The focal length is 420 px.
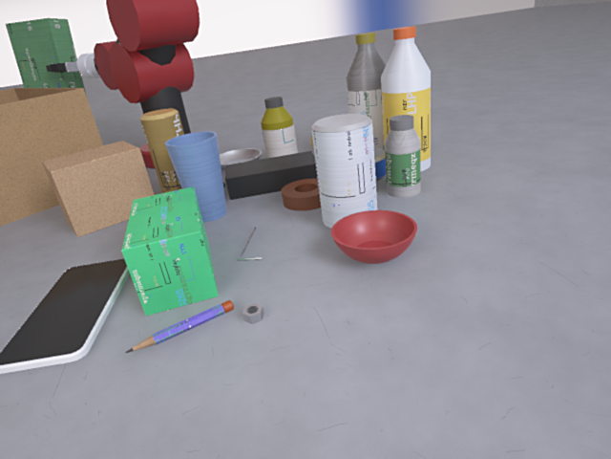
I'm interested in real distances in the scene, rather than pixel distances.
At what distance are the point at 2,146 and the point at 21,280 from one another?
27.0cm

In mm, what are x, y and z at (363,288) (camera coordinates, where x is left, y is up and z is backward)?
(-53, -54, -384)

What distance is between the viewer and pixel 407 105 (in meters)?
0.58

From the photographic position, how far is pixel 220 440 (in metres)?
0.26

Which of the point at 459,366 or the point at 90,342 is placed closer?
the point at 459,366

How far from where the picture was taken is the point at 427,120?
60.3cm

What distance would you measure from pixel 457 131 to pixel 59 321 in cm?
70.5

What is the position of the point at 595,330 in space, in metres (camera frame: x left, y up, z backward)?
(-0.208, -0.072, -0.302)

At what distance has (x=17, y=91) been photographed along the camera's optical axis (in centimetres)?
94.1

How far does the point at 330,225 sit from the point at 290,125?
11.07 inches

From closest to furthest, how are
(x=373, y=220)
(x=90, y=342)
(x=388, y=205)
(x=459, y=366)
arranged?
1. (x=459, y=366)
2. (x=90, y=342)
3. (x=373, y=220)
4. (x=388, y=205)

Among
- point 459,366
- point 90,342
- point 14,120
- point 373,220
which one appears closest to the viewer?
point 459,366

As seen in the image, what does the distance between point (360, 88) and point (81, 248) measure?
45.3cm

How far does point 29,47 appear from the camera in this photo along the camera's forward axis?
1.11m

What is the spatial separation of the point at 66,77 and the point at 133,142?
26.0cm

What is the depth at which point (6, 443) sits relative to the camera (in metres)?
0.28

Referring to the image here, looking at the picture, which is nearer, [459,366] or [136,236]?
[459,366]

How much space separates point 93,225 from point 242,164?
23.0cm

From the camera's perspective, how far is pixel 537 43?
182.4 centimetres

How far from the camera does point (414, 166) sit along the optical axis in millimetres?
536

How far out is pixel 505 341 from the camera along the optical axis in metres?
0.30

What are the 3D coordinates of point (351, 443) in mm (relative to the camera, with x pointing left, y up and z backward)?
(-27, -125, -248)

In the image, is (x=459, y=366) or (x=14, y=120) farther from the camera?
(x=14, y=120)
